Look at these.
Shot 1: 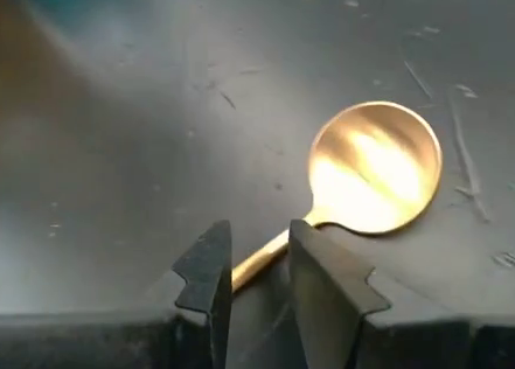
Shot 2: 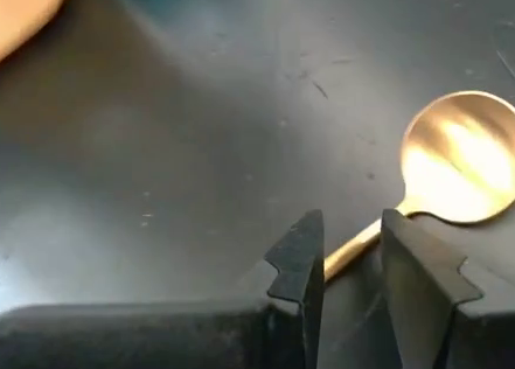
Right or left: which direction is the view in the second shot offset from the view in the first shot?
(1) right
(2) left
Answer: 2
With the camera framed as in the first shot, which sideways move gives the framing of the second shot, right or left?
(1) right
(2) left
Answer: 2
